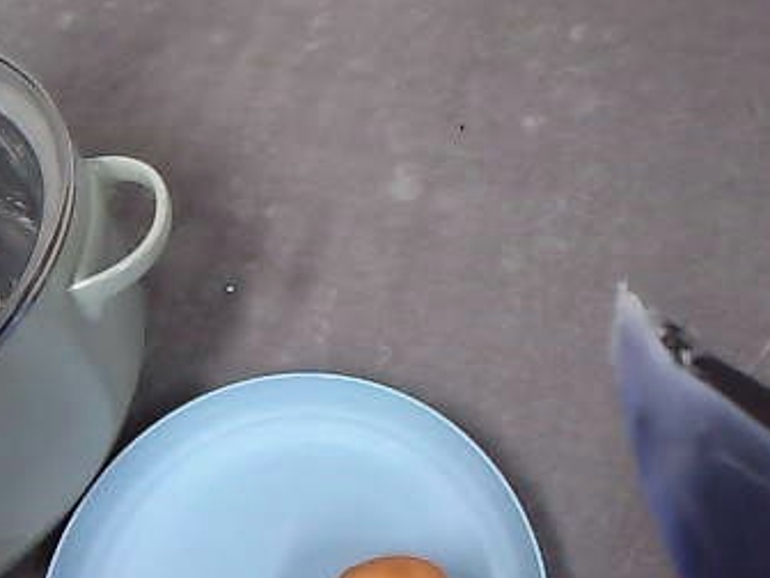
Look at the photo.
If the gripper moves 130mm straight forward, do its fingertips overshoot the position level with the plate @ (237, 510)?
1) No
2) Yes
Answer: 1) No
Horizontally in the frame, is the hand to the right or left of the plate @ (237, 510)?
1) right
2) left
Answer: 1) right
